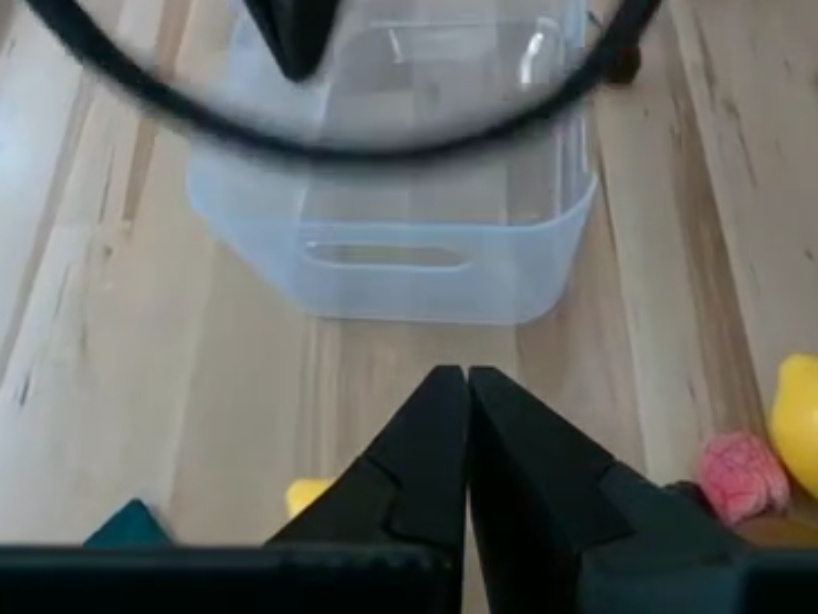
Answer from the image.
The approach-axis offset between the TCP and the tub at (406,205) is twenty-three centimetres.
